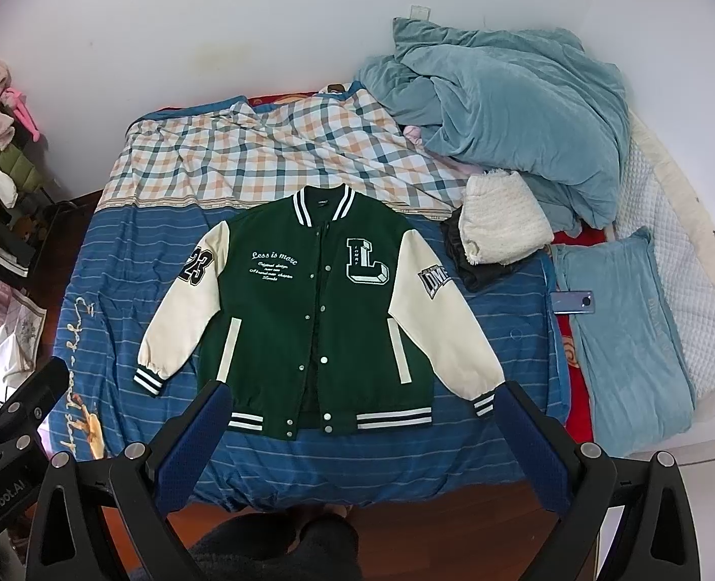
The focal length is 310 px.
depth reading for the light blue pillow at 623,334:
0.632 m
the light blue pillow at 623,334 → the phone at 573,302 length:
0.195 m
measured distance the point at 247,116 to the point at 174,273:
0.666 m
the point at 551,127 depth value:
0.631 m
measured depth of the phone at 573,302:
0.727 m
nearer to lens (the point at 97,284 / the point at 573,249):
the point at 97,284
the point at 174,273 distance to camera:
0.727 m
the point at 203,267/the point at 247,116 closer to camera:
the point at 203,267
